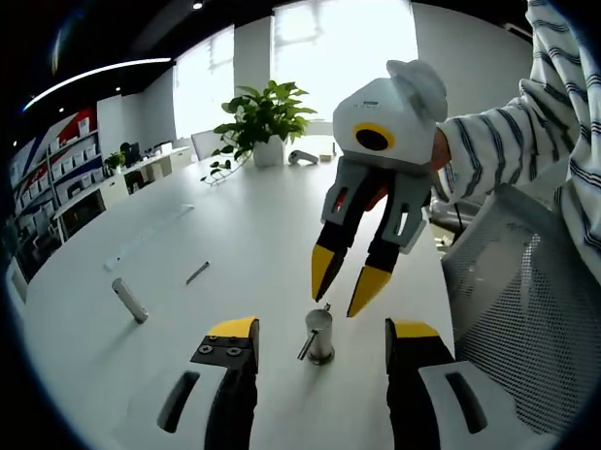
When you look at this photo, can you tell me which of the two, the spot at (471, 99) or the metal pin located at (319, 337), is positioned farther away from the camera that took it? Answer: spot at (471, 99)
Give the depth of the spot at (319, 119) relative to the camera. Measure in meters. Roughly is fine. Leave out the unit. Answer: 2.2
I'd like the distance from the camera to the spot at (177, 152). Measure in meters. Roughly is fine. Leave out the unit. Answer: 2.6
Let me know the depth of the spot at (325, 151). Measure in meters. Roughly is fine. Leave out the unit. Answer: 1.0
Which is at a greater distance from the camera, the spot at (213, 71) or the spot at (242, 213)? Answer: spot at (213, 71)
Find the distance between the spot at (216, 118) and the camera. Measure in meters. Roughly is fine. Leave out the unit. Answer: 2.8
